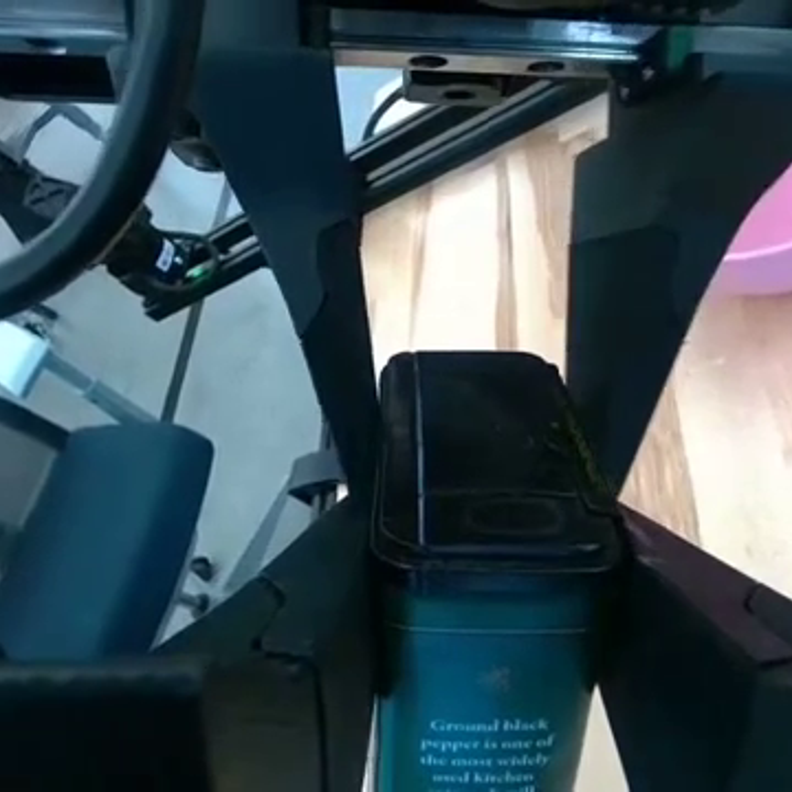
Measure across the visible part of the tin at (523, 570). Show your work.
True span ~ 2.5 cm
Opposite edges: (388, 570), (610, 570)
Apparent span = 610 - 388 = 222 px
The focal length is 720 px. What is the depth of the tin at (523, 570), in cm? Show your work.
Depth = focal length * true span / apparent span = 720 * 2.5 / 222 = 8.1 cm
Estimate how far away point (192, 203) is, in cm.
304.1
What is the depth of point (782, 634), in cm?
6.3
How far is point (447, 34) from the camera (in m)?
0.109
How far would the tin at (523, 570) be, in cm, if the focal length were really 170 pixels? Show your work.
Depth = focal length * true span / apparent span = 170 * 2.5 / 222 = 1.9 cm
